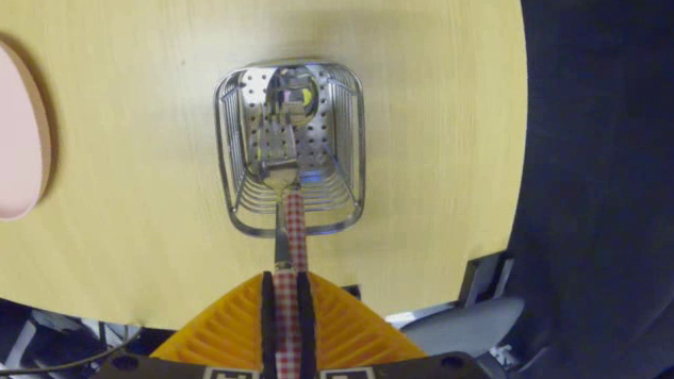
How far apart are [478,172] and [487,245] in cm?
10.4

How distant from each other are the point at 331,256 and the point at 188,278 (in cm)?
14.1

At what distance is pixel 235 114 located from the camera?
232 millimetres

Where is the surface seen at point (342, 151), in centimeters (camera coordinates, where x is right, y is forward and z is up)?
(0.4, 26.7, 3.4)

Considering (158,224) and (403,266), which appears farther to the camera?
(403,266)

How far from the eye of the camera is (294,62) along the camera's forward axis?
221 mm

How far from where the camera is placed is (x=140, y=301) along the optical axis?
313 mm

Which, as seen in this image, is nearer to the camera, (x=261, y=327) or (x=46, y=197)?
(x=261, y=327)

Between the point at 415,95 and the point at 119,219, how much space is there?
0.959ft

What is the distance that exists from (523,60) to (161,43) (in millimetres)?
326

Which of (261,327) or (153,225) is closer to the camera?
(261,327)

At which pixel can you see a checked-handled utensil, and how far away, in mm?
(294,233), 170 mm

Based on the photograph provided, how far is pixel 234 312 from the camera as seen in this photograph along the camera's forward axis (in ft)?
0.368

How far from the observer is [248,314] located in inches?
4.40

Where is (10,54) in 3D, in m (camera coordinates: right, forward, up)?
(-0.274, 0.164, 0.113)

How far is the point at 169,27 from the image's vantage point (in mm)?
212

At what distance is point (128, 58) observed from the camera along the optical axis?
216 mm

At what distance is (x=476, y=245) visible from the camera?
348 mm

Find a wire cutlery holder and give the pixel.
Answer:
(292, 149)
